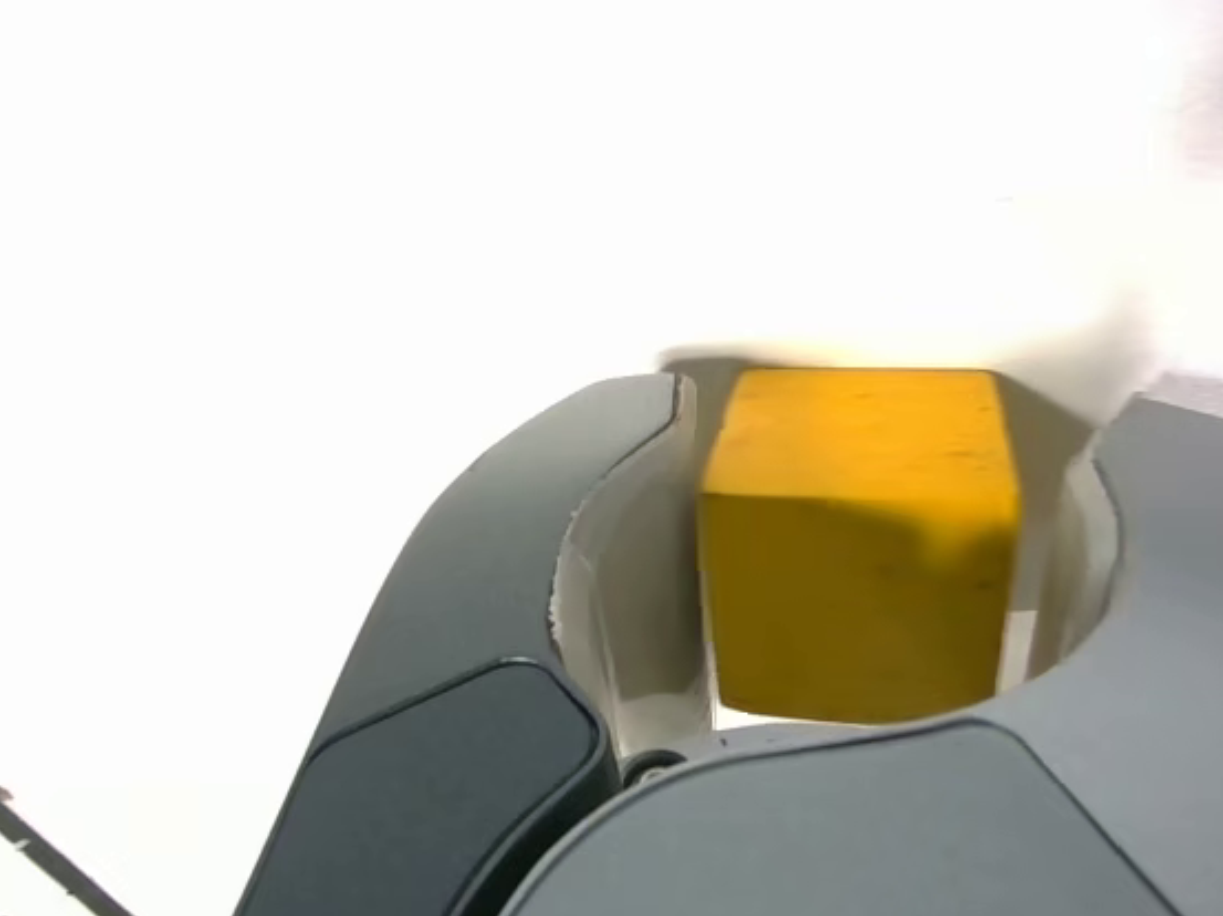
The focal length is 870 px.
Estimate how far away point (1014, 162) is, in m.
0.117
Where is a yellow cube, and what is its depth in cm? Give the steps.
Location: (859, 498)
Edge pixels: (702, 546), (1014, 546)
Span in the image = 1014 − 702 = 312 px
Physical span ≈ 3.8 cm
Distance from the camera = focal length × physical span / span in the image = 870 × 3.8 / 312 = 10.6 cm
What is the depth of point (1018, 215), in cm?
12.1
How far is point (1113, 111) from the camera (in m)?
0.112
